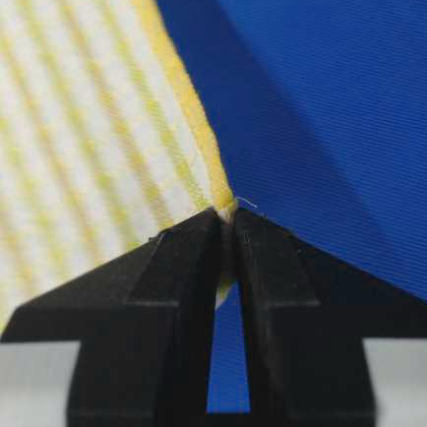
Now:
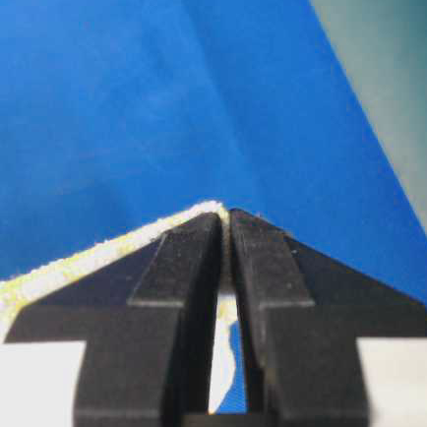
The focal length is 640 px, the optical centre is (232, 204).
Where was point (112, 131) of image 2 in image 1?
out of view
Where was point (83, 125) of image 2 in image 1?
out of view
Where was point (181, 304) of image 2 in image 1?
on the gripper
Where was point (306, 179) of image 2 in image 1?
out of view
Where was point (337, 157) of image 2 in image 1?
out of view
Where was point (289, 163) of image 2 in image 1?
out of view
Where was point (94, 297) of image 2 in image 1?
on the gripper
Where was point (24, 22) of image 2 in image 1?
out of view
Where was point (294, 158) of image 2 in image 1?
out of view
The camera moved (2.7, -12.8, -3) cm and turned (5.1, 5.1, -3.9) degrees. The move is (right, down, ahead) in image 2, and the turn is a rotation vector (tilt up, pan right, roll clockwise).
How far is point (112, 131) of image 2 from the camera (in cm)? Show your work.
Same point in image 1: out of view, so can't triangulate
Depth by eye: about 33.0 cm
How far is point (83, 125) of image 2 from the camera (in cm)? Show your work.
Same point in image 1: out of view, so can't triangulate
Depth by eye: about 32.9 cm
